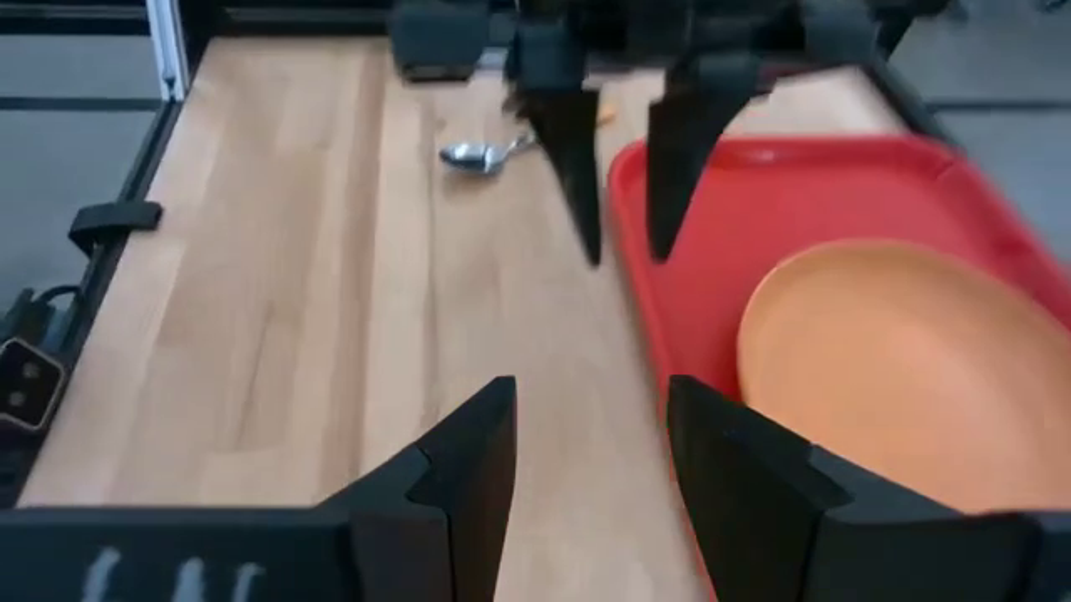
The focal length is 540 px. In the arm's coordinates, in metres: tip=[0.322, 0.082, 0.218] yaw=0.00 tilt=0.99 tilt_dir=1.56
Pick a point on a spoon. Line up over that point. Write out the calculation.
Spoon: at (477, 158)
Going straight down, the gripper lands at: (549, 579)
Gap right in the image ~ -0.060 m
Gap up in the image ~ 0.317 m
Image right, in the arm's axes = (cos(yaw), sin(yaw)) = (cos(0.00), sin(0.00)) = (1.000, 0.000)
Image up, in the arm's axes = (-sin(yaw), cos(yaw)) = (0.000, 1.000)
Move = gap right * image right + gap up * image up = -0.060 * (1.000, 0.000) + 0.317 * (0.000, 1.000) = (-0.060, 0.317) m
Target = tip + move = (0.322, 0.082) + (-0.060, 0.317) = (0.262, 0.399) m
Length of the move = sqrt((-0.060)**2 + 0.317**2) = 0.323 m
Already lined up (within 0.02 m)? 0.323 >= 0.02, so no
